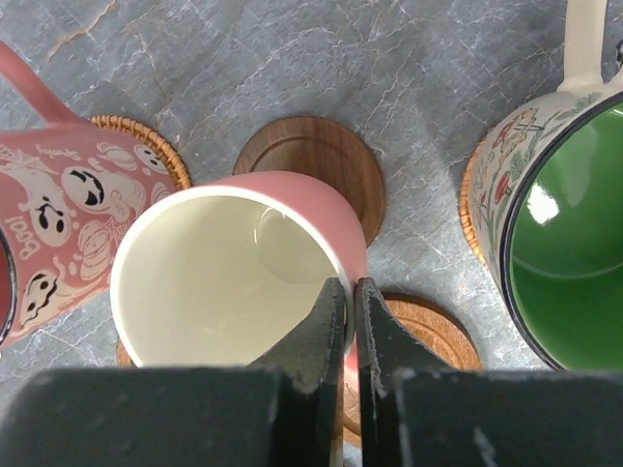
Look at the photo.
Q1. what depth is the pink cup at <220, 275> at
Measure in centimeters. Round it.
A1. 20

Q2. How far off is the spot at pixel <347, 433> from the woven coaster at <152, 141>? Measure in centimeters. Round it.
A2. 22

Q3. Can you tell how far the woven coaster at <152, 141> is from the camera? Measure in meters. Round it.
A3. 0.27

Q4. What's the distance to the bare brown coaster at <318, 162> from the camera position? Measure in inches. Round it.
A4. 10

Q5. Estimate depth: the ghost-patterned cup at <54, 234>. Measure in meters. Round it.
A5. 0.18

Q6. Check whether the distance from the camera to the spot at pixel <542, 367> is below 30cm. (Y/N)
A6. Y

